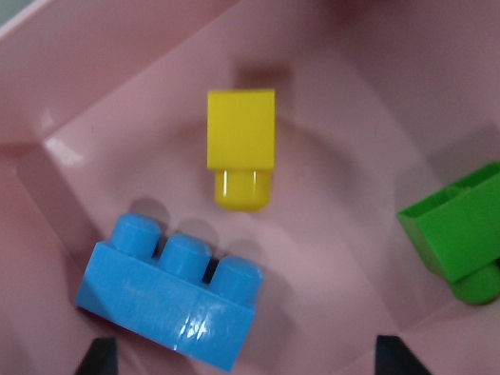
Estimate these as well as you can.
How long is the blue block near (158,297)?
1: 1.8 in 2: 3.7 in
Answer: 2
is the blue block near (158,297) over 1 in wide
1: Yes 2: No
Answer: 1
